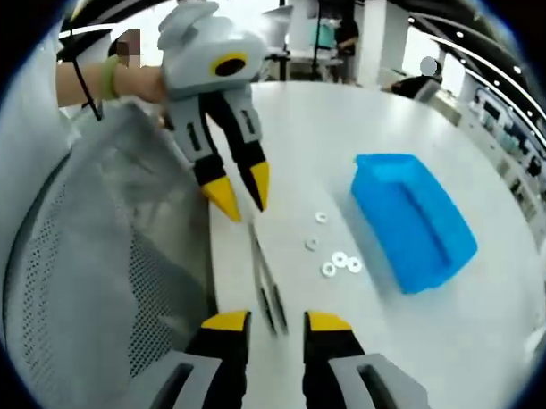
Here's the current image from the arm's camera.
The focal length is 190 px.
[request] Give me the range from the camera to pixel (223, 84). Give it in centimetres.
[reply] 13.3 centimetres.
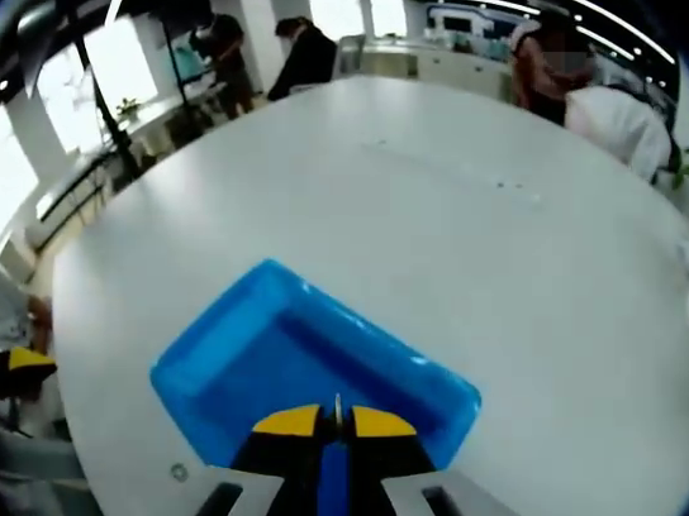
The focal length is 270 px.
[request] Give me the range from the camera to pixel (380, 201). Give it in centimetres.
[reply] 30.6 centimetres.
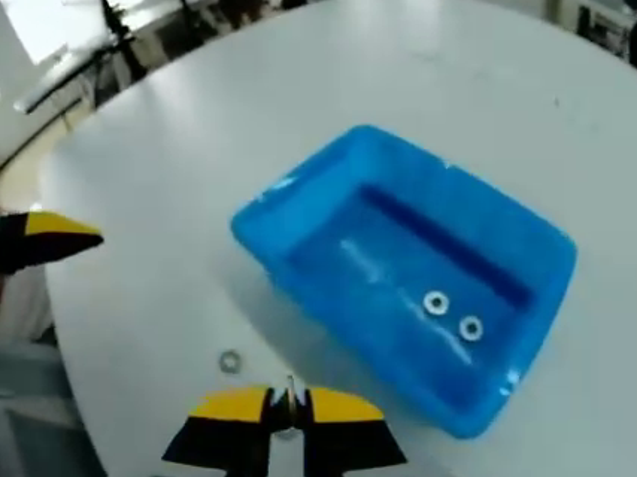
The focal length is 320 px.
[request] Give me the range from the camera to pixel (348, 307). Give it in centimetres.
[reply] 19.1 centimetres.
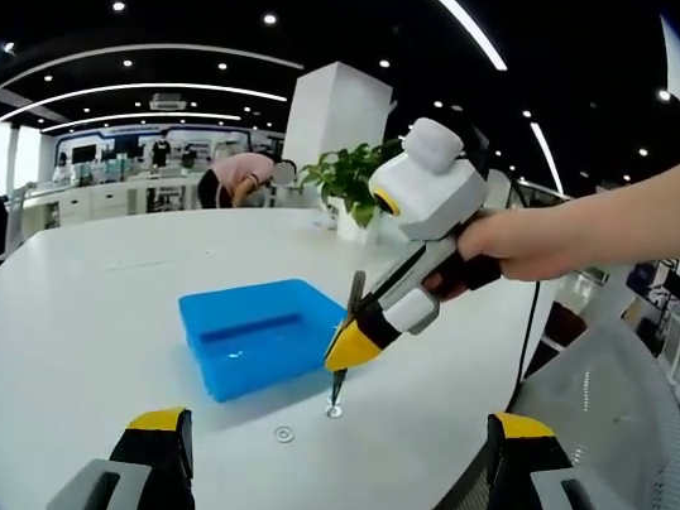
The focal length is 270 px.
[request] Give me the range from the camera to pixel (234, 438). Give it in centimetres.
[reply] 16.4 centimetres.
